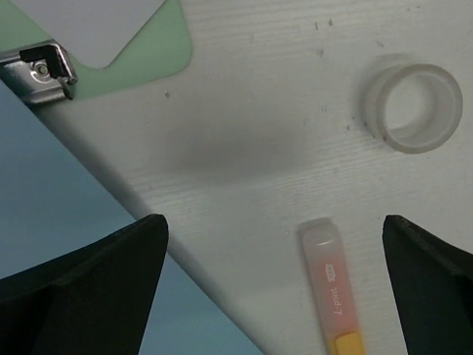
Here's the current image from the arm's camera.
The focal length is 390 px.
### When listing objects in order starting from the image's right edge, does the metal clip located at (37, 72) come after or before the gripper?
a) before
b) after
b

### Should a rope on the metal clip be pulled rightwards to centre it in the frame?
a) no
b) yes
b

